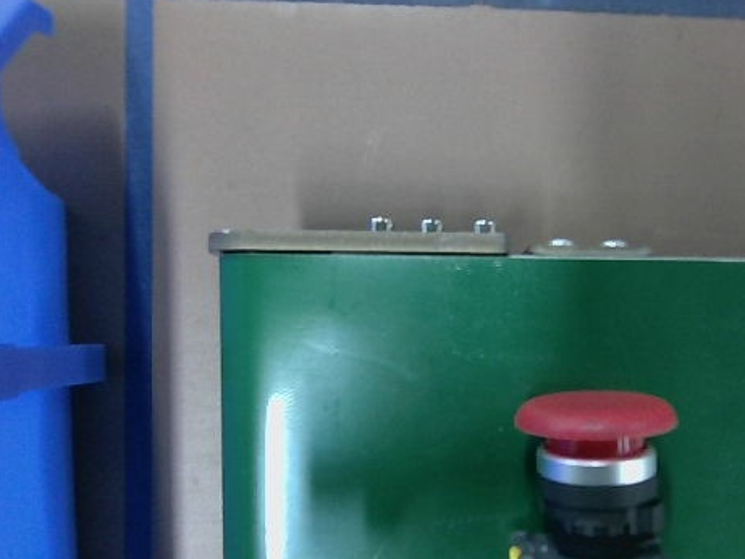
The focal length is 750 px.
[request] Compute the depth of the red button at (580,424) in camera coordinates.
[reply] Measured from the camera, the red button at (580,424) is 20 cm away.
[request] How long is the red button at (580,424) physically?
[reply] Tip to tip, the red button at (580,424) measures about 4 cm.
